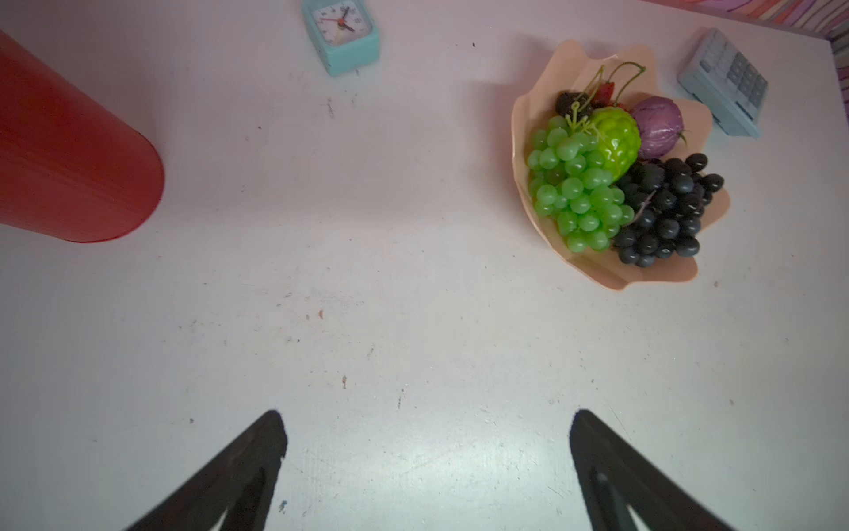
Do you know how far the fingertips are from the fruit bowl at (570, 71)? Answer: 365 millimetres
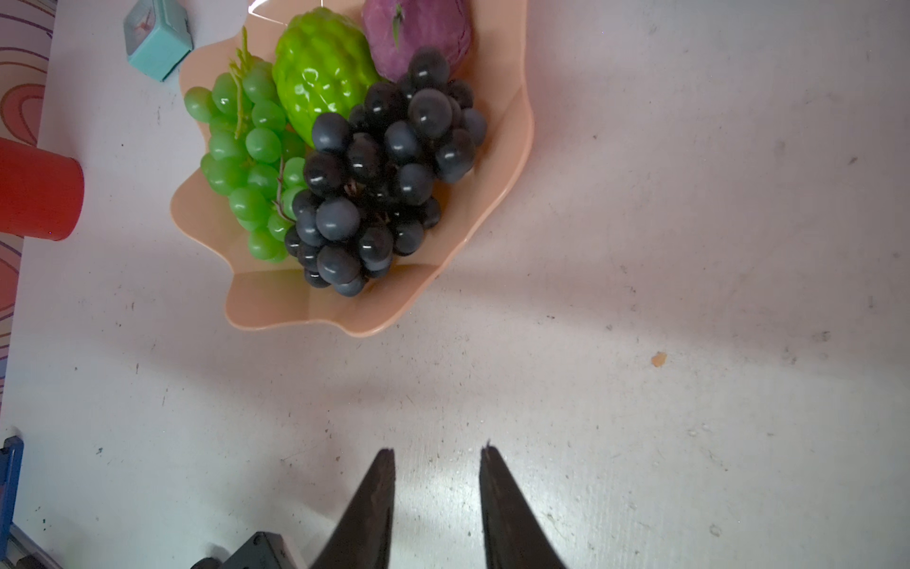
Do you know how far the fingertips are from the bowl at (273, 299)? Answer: 152 millimetres
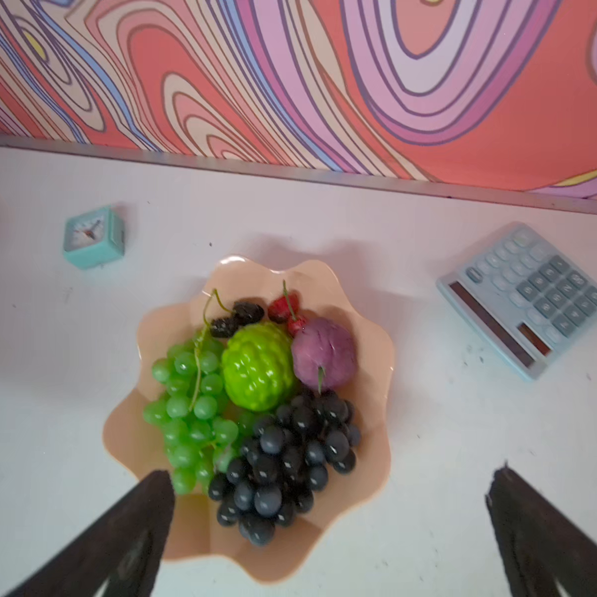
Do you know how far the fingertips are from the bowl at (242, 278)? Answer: 275 millimetres
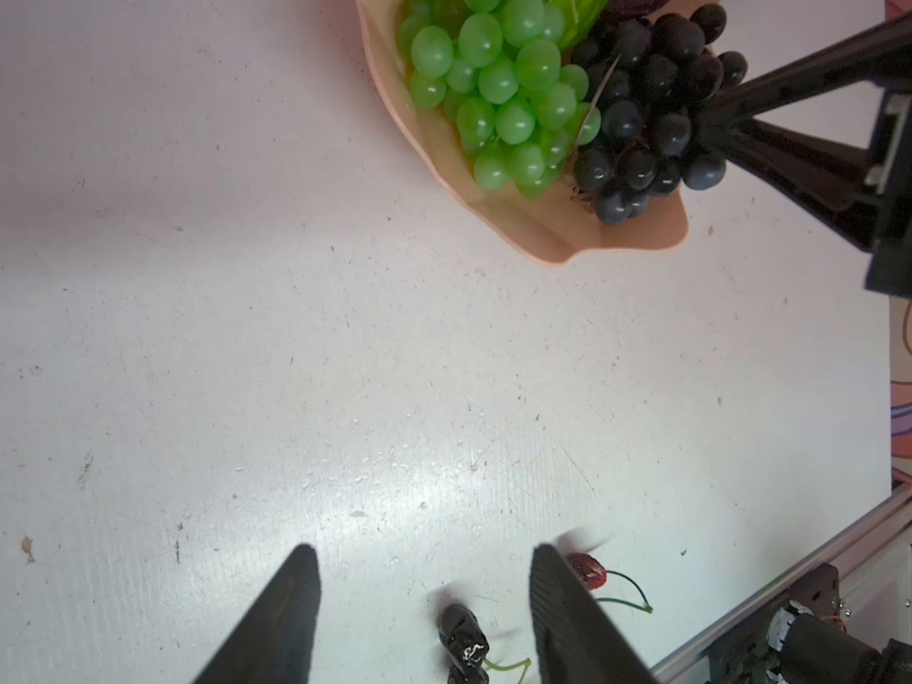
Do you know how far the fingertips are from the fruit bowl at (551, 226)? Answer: 189 millimetres
